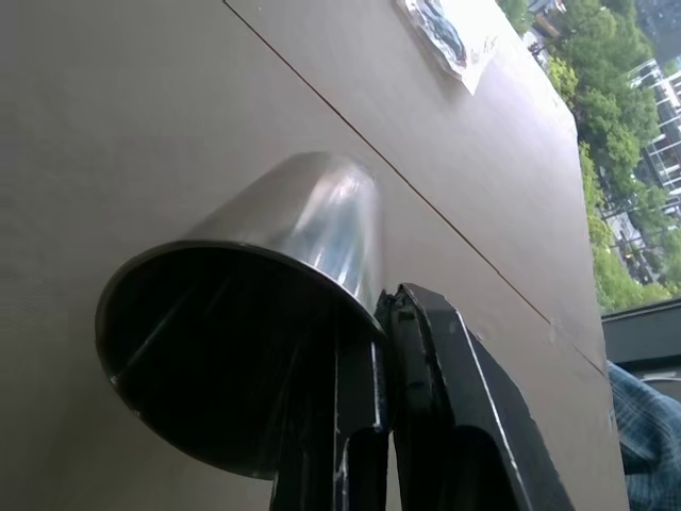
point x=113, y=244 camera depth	5.2 inches.
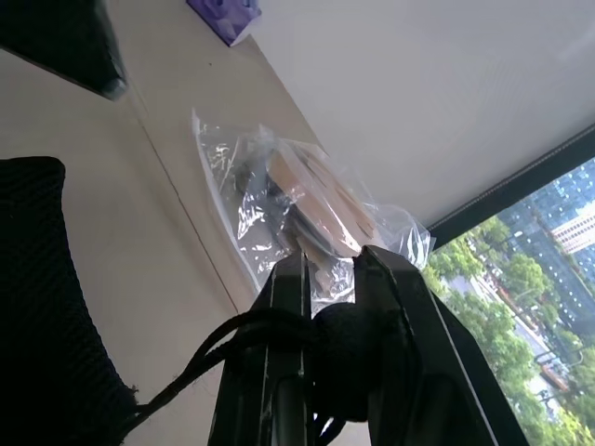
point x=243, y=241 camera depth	10.9 inches.
